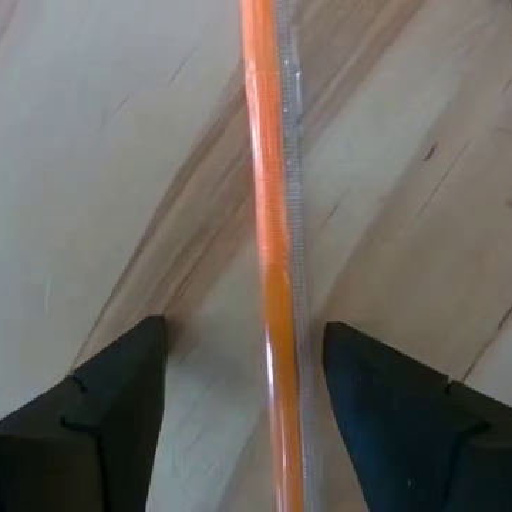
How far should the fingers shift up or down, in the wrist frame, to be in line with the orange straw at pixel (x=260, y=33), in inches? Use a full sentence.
The up/down offset of the orange straw at pixel (x=260, y=33) from the tool axis, in the tool frame, is 2.7 inches up.
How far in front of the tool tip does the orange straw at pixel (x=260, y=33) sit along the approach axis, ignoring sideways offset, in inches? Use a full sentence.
The orange straw at pixel (x=260, y=33) lies ahead of the gripper tips, along the gripper axis, by 0.9 inches.
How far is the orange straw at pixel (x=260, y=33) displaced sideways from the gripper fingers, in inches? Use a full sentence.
Laterally, the orange straw at pixel (x=260, y=33) lies away from the gripper tips by 0.1 inches right.
